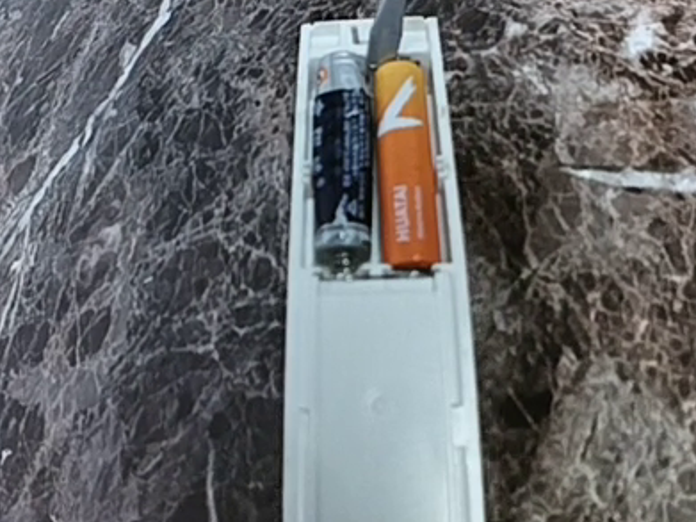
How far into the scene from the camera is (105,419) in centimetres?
14.4

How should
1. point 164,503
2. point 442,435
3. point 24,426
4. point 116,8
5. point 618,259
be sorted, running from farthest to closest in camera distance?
point 116,8 → point 24,426 → point 164,503 → point 618,259 → point 442,435

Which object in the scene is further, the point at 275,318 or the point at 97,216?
the point at 97,216

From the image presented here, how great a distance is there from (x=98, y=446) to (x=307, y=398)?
0.269 feet

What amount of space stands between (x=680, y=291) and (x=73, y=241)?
16.2 cm

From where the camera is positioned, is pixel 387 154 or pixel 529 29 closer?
pixel 387 154

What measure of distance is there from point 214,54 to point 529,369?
0.434ft

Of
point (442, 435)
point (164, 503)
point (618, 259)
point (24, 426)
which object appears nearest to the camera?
point (442, 435)

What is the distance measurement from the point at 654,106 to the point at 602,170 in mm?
19

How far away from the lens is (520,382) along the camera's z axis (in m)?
0.107

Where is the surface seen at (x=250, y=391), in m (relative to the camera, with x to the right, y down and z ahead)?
(-0.021, 0.028, 0.130)

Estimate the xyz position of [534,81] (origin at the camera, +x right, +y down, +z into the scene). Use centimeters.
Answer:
(4.2, -4.0, 12.8)

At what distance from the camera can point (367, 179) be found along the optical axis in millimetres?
104

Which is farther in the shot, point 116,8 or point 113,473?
point 116,8

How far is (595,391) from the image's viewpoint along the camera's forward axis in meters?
0.100

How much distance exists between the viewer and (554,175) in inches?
4.65

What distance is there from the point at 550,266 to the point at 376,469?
5.3 cm

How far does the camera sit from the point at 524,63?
0.131 meters

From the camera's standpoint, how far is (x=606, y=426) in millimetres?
97

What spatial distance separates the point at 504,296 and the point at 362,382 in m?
0.038

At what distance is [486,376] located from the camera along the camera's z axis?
0.110 m

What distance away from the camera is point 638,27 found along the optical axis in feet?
0.397

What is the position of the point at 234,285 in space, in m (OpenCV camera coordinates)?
(-0.027, 0.006, 0.142)
